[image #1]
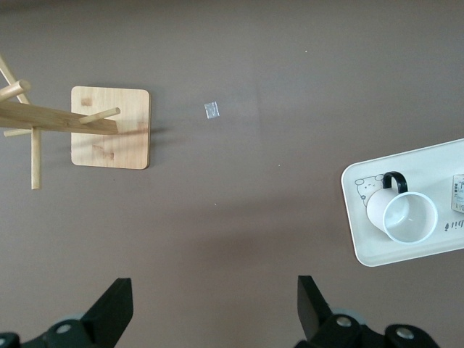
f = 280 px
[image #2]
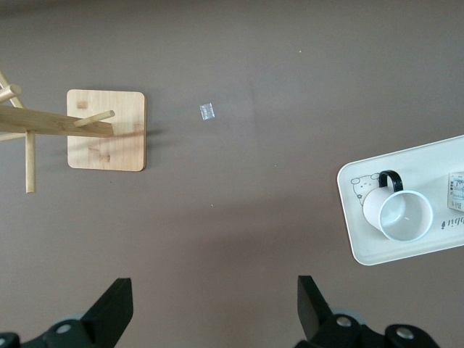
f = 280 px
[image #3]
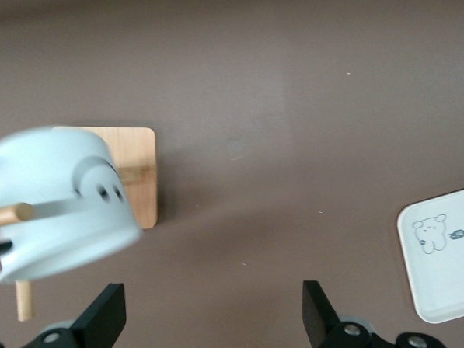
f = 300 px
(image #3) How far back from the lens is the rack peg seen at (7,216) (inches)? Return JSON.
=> {"value_in": 6.5}
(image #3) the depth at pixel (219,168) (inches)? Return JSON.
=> {"value_in": 19.0}
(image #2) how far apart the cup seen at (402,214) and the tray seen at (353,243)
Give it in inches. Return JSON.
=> {"value_in": 4.5}
